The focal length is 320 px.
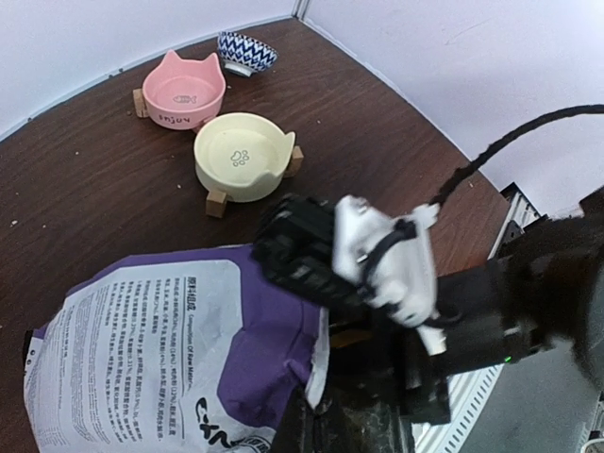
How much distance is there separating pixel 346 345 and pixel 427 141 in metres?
0.559

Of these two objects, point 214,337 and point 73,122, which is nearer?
point 214,337

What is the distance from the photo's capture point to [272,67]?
0.565 m

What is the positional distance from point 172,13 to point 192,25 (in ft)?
0.224

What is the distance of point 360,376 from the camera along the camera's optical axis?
139mm

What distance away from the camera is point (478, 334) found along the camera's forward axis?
128mm

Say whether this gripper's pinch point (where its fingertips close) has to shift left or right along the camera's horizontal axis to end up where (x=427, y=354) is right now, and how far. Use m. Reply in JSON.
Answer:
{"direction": "right", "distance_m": 0.054}

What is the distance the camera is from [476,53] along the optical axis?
0.522 metres

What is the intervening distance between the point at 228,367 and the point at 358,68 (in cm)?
69.3

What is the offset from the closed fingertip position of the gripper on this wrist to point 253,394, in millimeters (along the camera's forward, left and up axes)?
(20, 23, -9)

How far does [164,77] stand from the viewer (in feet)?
1.397

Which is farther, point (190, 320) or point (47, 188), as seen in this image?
point (47, 188)

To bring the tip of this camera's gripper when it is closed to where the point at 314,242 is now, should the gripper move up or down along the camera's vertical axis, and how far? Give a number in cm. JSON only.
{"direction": "up", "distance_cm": 5.1}

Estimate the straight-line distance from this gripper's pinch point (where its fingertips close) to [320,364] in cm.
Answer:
1.3

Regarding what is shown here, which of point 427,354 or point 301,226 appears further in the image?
point 427,354

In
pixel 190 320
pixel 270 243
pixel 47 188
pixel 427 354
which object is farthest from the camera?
pixel 47 188

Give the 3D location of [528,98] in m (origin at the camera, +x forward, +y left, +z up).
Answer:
(0.501, -0.444, 0.280)

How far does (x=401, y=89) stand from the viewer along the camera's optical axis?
2.281 ft

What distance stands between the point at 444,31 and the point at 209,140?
21.00 inches

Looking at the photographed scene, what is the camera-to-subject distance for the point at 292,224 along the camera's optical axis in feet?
0.346

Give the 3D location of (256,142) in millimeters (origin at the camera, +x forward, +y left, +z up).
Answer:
(434, 76, 132)

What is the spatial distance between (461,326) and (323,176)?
0.373 metres

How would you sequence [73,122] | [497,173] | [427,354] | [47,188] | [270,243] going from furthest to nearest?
[497,173] > [73,122] > [47,188] > [427,354] > [270,243]

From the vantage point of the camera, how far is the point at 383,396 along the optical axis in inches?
5.36

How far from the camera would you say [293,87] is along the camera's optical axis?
0.553m

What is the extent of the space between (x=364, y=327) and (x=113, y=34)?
1.999ft

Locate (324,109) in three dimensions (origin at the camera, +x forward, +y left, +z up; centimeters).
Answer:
(54.8, -2.6, 22.9)
